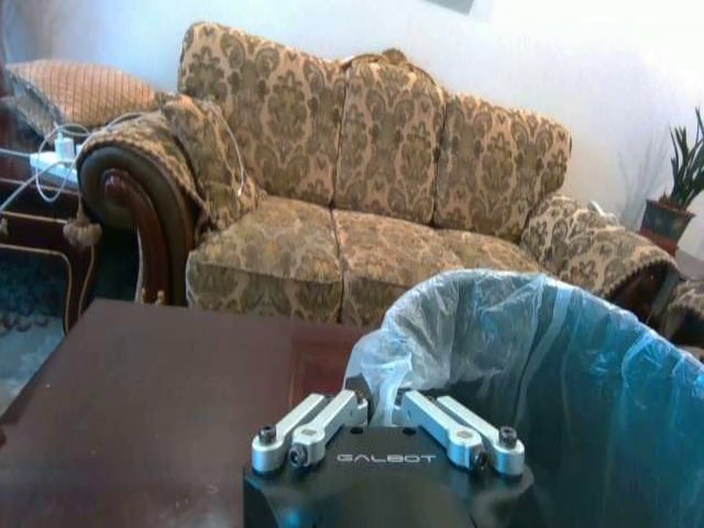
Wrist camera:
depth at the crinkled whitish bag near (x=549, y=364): 11.5 inches.
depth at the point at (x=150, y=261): 45.6 inches.
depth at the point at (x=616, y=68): 83.6 inches.
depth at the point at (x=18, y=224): 45.6 inches.
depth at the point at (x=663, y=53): 83.9 inches.
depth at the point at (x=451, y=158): 71.2 inches.
